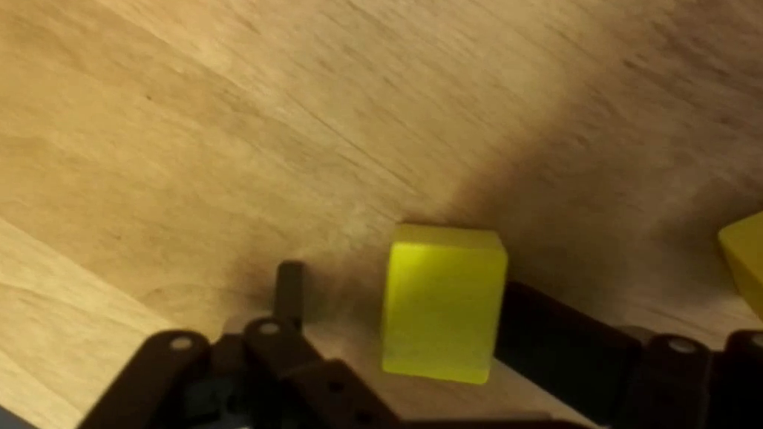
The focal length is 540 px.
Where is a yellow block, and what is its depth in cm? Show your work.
Location: (444, 309)
Endpoints: (432, 379), (452, 228)
Size in pixels = sqrt((452 - 432)^2 + (379 - 228)^2) = 152 px
Actual size: about 4.0 cm
Depth = focal length * actual size / size in pixels = 540 * 4.0 / 152 = 14.2 cm
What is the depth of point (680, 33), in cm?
12.5
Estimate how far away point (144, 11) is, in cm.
14.7
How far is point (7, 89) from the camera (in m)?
0.162
